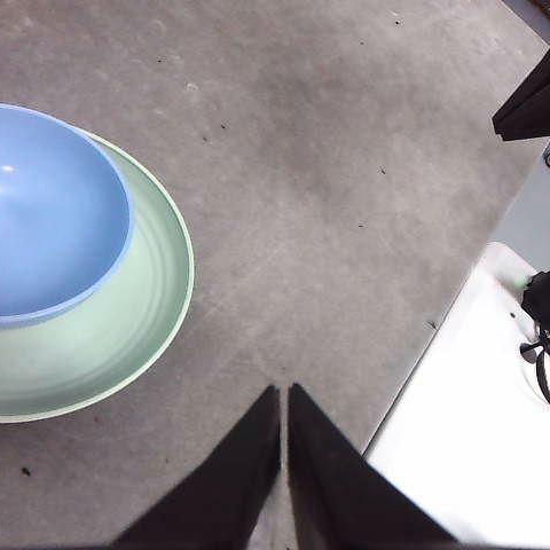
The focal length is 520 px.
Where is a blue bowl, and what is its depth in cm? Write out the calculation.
Location: (22, 212)
Edge pixels: (21, 108), (21, 324)
Apparent size = 324 - 108 = 216 px
Real size ≈ 11.6 cm
Distance from the camera = focal length · real size / apparent size = 520 · 11.6 / 216 = 27.9 cm
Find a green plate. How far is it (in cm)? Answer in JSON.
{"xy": [59, 366], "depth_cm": 28.9}
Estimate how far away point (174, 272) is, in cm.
33.1
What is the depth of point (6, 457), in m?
0.275
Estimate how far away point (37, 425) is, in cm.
28.9
